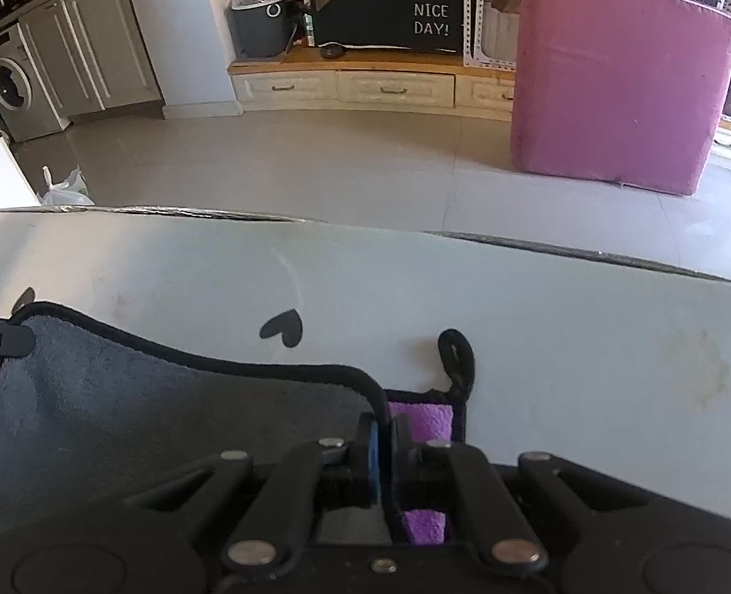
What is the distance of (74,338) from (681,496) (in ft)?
1.125

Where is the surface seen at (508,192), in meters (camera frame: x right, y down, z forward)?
(0.485, -0.362, 1.460)

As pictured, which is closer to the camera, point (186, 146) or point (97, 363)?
point (97, 363)

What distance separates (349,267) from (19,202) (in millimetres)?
1235

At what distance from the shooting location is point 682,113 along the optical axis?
116.3cm

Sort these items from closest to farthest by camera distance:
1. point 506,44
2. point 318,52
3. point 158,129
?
point 506,44, point 318,52, point 158,129

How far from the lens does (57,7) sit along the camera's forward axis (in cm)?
154.9

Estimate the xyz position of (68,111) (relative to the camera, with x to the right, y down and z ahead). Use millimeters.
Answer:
(-1825, -1141, 2143)

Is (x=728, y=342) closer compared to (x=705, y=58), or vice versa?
(x=728, y=342)

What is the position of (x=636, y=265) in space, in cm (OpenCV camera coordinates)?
(19.2, -2.4, 27.7)

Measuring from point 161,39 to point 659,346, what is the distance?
7.240 feet

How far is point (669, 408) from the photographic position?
0.694 ft

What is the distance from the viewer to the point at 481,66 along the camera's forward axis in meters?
1.530

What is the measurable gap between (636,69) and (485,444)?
1452 mm

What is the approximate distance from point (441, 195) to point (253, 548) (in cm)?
149.5

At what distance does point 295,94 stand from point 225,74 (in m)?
0.348

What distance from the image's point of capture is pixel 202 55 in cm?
173.3

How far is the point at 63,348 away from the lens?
211 mm

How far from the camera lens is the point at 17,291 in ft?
1.072

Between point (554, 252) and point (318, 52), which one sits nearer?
point (554, 252)

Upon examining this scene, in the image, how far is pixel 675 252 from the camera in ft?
4.079

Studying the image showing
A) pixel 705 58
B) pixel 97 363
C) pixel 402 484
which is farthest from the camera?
pixel 705 58

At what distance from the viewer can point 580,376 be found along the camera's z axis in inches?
9.14
